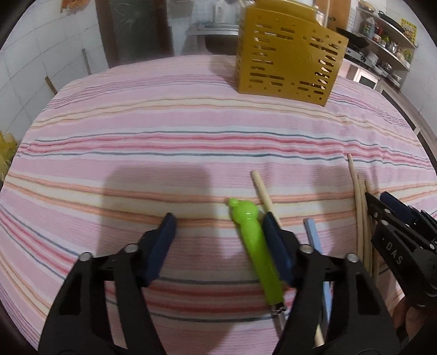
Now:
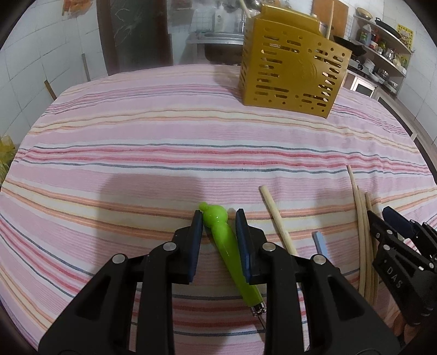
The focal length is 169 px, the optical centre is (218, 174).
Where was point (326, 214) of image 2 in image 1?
[320, 201]
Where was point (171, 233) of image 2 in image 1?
[162, 216]
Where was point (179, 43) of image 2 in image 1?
[180, 34]
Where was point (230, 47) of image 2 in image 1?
[231, 38]
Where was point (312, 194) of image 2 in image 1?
[305, 180]
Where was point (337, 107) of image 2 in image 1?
[336, 96]
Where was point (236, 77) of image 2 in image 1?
[232, 67]
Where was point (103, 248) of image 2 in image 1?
[98, 233]
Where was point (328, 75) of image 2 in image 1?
[325, 63]
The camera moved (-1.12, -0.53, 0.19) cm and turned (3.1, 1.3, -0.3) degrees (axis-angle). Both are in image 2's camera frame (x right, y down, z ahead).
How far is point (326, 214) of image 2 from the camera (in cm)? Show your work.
Match in image 1: (320, 201)
Lens distortion: too large to triangulate
Depth by eye ≈ 12.9 cm
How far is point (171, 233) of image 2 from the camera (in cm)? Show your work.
Match in image 1: (162, 216)
Lens distortion: too large to triangulate
Depth by eye ≈ 11.7 cm
